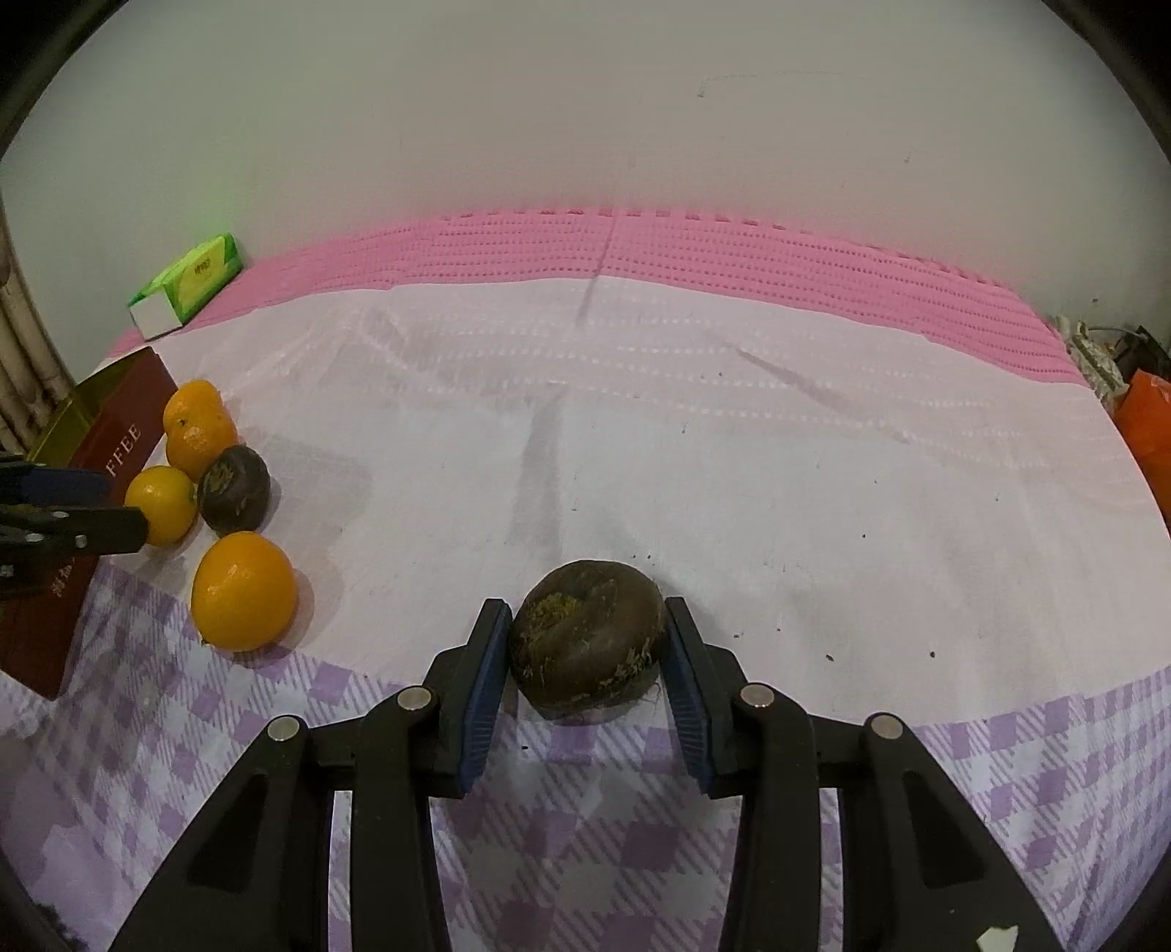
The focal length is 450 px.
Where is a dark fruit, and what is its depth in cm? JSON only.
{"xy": [587, 633], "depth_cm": 9.2}
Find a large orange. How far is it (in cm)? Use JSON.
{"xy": [201, 434], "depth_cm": 14.8}
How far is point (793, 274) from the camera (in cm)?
25.9
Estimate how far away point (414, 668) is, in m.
0.115
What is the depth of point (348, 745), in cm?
6.4
